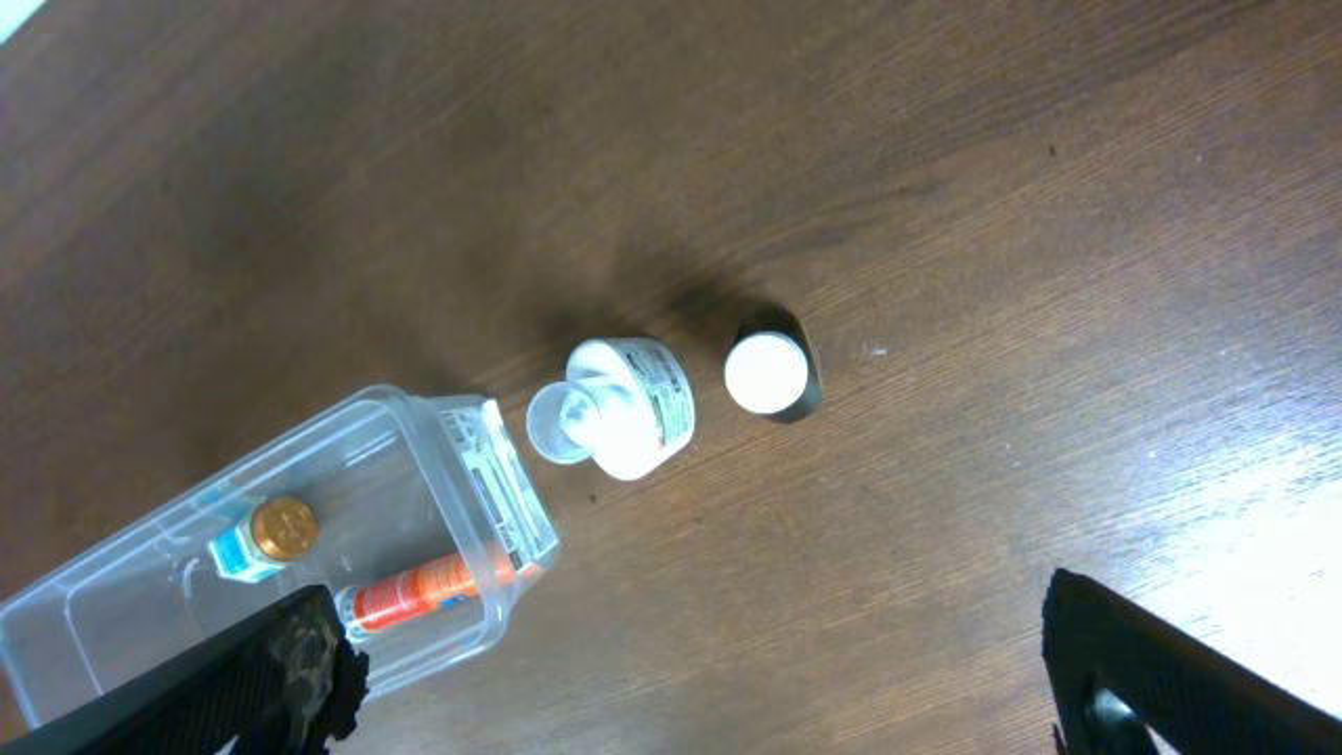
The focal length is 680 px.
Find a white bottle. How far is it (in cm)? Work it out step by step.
Location: (613, 416)
Edge pixels: (610, 340), (610, 472)
Size in pixels = 472 − 340 = 132 px
Actual size ≈ 5.5 cm
Depth = focal length × actual size / size in pixels = 680 × 5.5 / 132 = 28.3 cm
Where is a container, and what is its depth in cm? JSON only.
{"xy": [133, 594], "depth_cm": 49.4}
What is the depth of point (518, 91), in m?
0.388
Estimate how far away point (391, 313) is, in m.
0.420
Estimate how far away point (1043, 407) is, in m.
0.329
